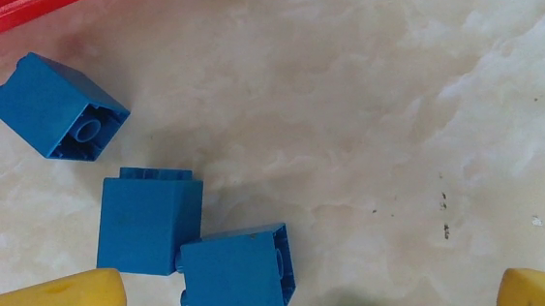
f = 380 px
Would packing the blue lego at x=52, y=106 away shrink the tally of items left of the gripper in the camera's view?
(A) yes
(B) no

(A) yes

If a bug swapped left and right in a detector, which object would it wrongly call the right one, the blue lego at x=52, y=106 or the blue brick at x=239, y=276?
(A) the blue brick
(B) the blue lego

(B) the blue lego

